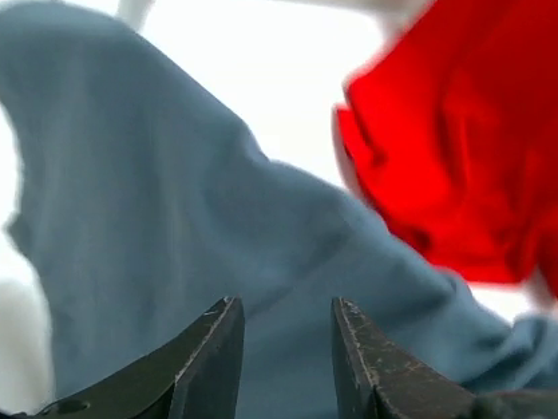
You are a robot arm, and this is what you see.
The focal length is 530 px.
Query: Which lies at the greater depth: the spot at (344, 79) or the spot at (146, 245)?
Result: the spot at (344, 79)
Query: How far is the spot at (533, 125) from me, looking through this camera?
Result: 59.8 cm
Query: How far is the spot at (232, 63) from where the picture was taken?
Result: 56.0 cm
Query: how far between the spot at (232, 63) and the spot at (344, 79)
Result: 14.0 cm
